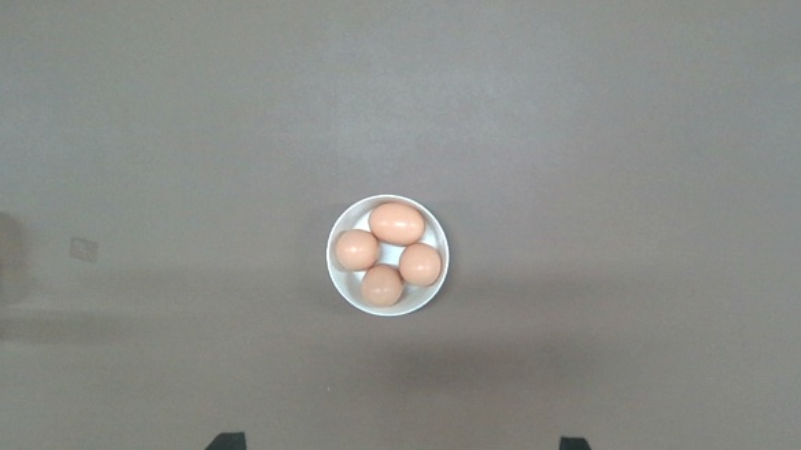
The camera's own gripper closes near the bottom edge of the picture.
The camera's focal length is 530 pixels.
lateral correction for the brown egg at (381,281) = left
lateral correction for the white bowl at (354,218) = left
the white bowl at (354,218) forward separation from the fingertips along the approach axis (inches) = 15
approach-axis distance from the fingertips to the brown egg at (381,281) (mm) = 356
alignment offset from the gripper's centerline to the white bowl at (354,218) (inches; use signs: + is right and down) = (-3, -2)
